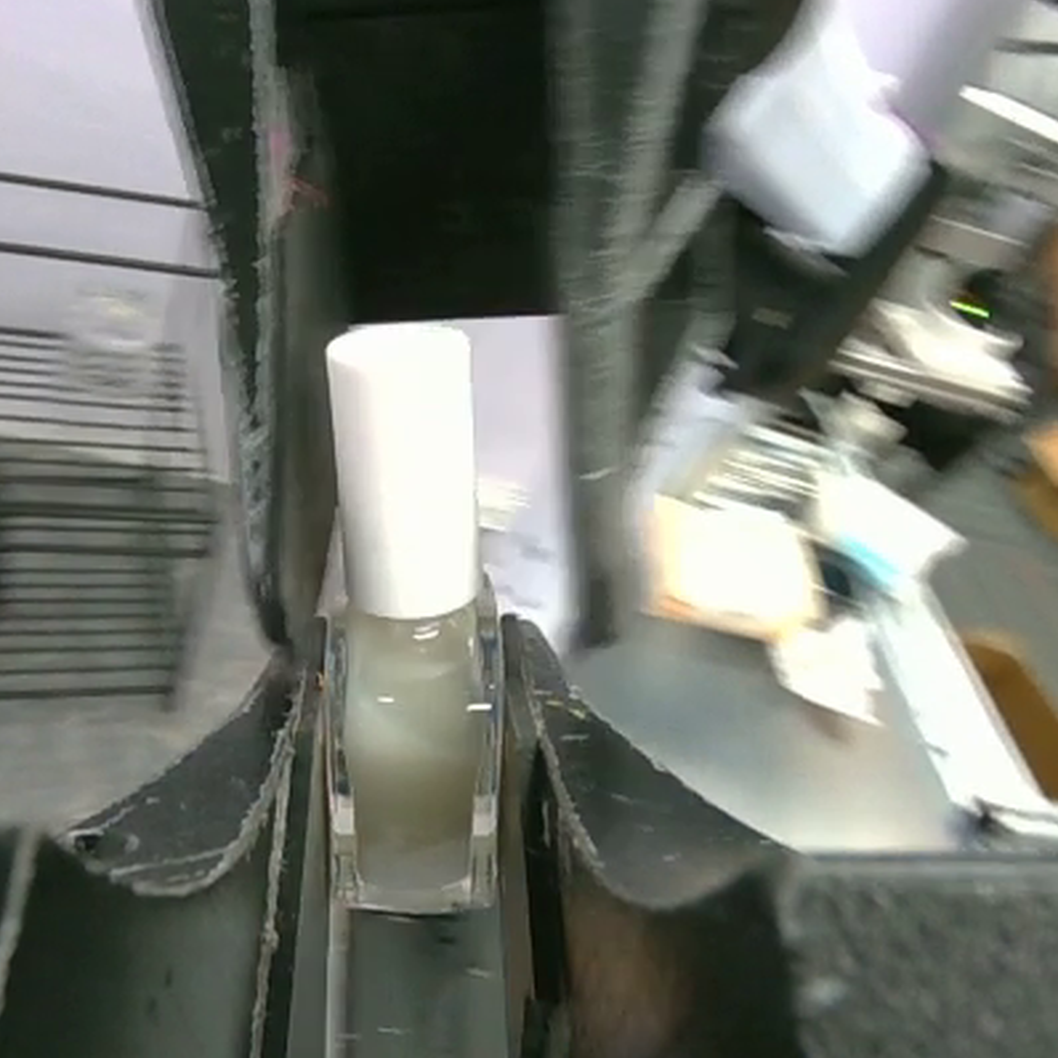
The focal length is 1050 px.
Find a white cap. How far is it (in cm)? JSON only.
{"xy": [400, 378], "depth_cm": 10.8}
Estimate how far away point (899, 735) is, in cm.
86.3
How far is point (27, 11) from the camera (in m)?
0.650
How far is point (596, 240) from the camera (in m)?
0.119
